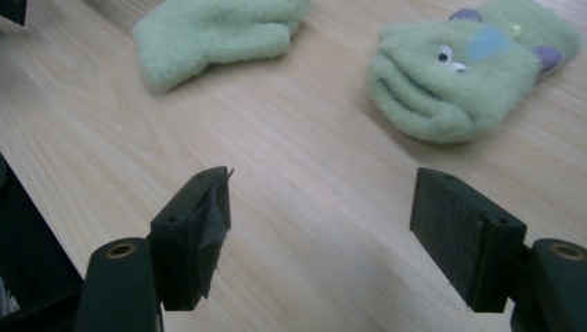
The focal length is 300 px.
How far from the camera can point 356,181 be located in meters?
0.14

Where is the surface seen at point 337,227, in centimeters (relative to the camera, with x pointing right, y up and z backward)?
(2.0, -2.7, -13.4)

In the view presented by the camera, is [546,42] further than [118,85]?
No

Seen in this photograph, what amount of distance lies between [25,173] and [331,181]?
166 millimetres

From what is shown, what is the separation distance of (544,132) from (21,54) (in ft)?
1.09

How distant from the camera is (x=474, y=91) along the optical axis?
140 mm

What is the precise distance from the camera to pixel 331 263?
0.13m

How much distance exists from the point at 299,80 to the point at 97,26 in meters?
0.17

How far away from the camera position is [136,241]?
0.07 meters

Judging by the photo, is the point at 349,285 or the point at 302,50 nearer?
the point at 349,285

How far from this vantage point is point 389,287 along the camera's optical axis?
0.12 meters

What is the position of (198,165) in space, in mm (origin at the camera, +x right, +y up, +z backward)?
(-49, 0, -156)

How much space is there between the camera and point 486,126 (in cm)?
14.0

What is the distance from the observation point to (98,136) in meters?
0.17

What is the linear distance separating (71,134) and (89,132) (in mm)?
11

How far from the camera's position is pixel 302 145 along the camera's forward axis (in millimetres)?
156

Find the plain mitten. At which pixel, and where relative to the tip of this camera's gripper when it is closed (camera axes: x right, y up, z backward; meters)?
[213,36], offset (-0.057, 0.085, -0.069)

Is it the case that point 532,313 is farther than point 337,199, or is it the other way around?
point 337,199
